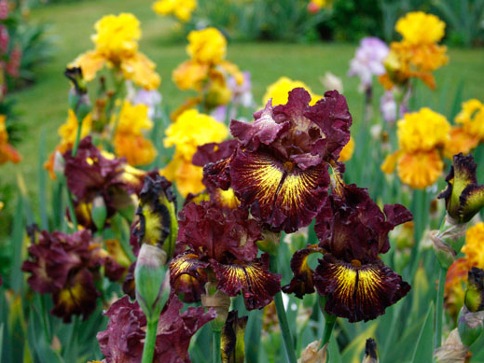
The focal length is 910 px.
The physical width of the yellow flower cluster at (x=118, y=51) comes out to 122 millimetres.
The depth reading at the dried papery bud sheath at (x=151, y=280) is 656 millimetres.
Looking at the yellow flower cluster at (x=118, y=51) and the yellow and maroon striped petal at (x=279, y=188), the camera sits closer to the yellow and maroon striped petal.
